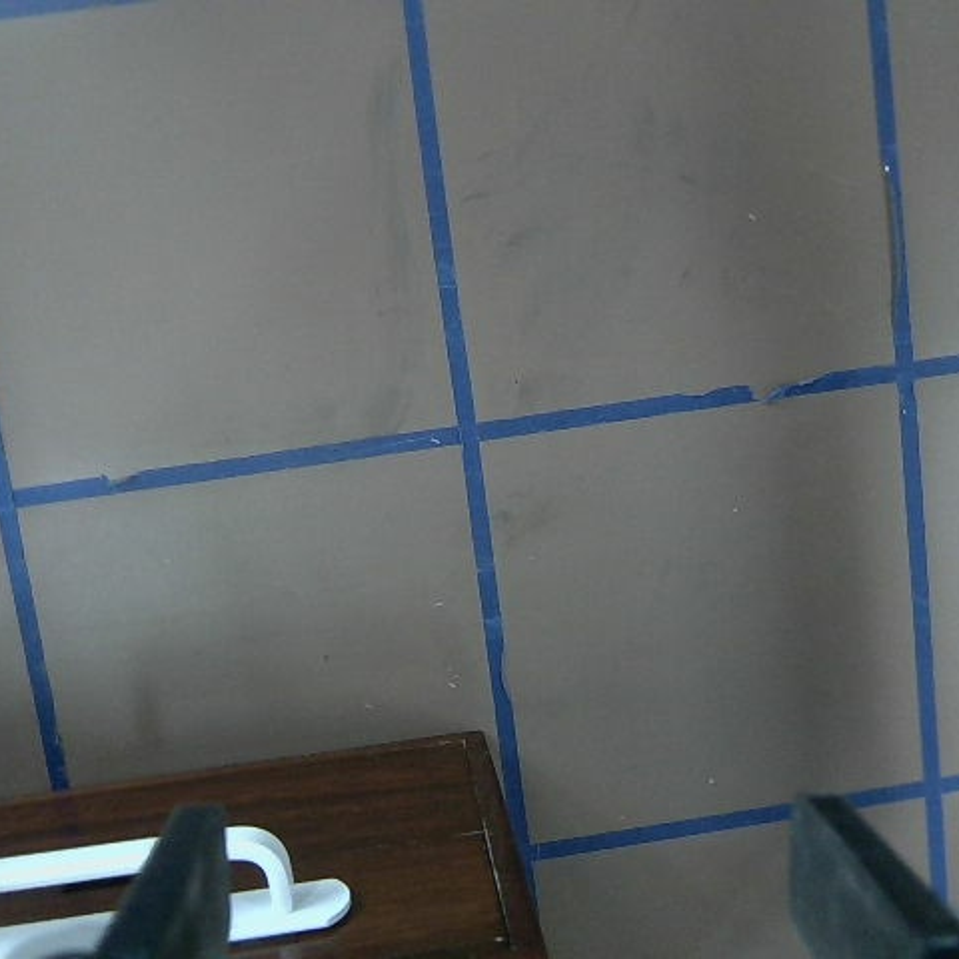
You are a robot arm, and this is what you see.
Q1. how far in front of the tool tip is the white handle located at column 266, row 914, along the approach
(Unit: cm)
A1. 17.1 cm

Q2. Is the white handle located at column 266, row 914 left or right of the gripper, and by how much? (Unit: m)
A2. Left: 0.074 m

